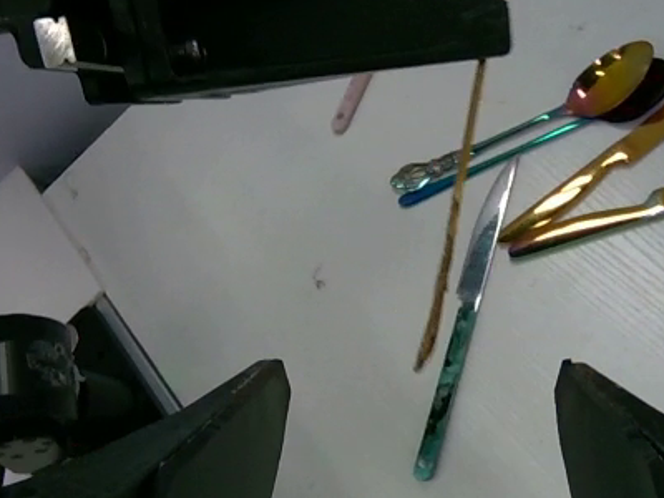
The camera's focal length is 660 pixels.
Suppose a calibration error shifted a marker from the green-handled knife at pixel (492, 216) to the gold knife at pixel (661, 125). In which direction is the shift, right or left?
right
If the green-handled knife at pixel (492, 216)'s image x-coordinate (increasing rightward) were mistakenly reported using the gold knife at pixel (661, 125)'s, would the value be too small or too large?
too large
